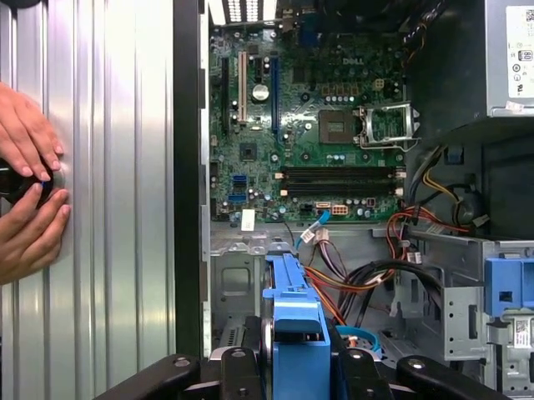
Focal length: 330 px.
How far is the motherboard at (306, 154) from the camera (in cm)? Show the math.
Physical span ~ 22.9 cm
Edge pixels: (306, 220), (307, 39)
Span in the image = sqrt((307 - 306)**2 + (220 - 39)**2) = 181 px
Depth = focal length * physical span / span in the image = 330 * 22.9 / 181 = 41.8 cm
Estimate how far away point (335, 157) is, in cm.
40.8
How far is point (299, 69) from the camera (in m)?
0.414
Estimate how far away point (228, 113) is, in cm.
40.7
